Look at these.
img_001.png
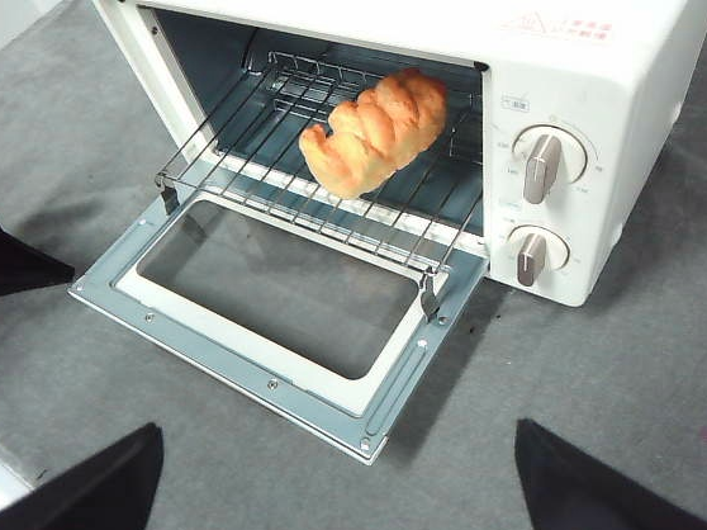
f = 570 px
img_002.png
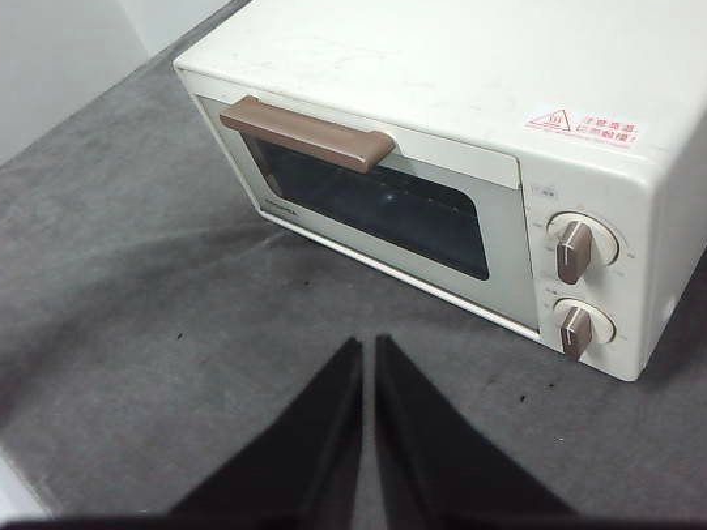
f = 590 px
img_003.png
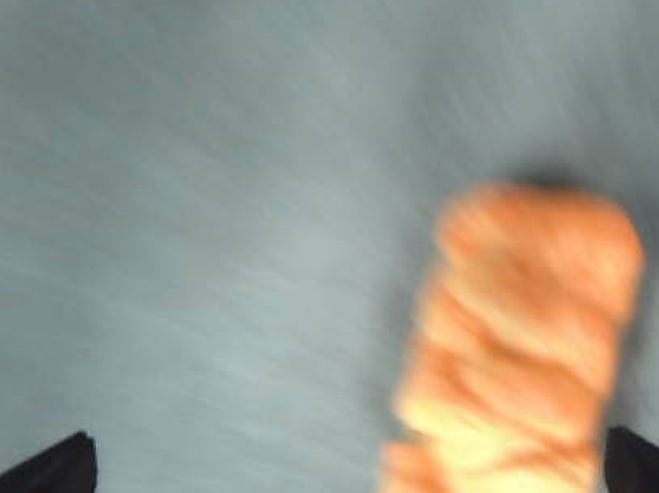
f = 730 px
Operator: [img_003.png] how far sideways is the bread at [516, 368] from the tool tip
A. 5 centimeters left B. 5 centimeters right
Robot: B
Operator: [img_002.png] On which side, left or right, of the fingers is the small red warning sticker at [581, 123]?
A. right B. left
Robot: A
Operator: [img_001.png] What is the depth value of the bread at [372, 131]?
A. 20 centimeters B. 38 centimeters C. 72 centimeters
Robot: B
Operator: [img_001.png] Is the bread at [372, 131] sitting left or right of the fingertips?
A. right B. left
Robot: A
